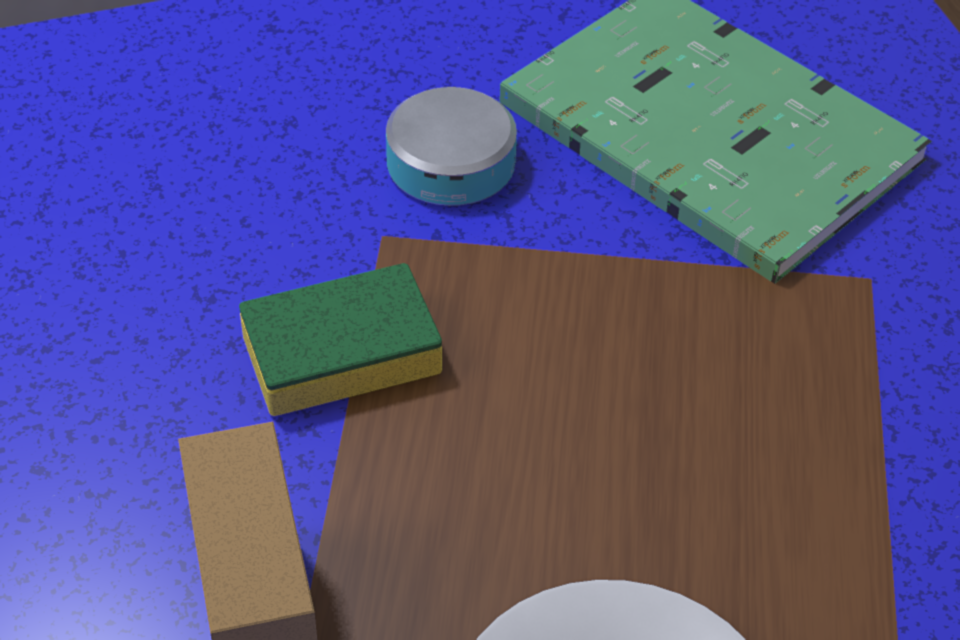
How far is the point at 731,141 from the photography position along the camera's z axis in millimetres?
1107

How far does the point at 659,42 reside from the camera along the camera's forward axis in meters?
1.176

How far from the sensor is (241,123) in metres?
1.137

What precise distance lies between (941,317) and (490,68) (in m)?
0.361

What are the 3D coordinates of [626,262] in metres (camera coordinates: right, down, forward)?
(0.092, -0.036, 1.055)

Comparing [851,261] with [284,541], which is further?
[851,261]

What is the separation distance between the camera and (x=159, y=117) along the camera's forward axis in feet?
3.739

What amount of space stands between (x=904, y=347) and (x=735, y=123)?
0.202 metres

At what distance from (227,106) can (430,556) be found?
0.395 m

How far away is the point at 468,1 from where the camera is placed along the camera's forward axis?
123.2 centimetres

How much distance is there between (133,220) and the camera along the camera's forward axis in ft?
3.520

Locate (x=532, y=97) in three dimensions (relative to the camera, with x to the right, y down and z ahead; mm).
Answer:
(36, -150, 1133)

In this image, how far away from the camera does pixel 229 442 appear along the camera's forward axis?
0.835 m

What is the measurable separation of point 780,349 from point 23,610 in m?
0.460

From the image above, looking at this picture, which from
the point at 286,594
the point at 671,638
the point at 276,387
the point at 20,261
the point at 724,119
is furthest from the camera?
the point at 724,119

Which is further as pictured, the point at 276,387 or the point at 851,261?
the point at 851,261

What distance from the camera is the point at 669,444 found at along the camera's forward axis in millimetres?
959
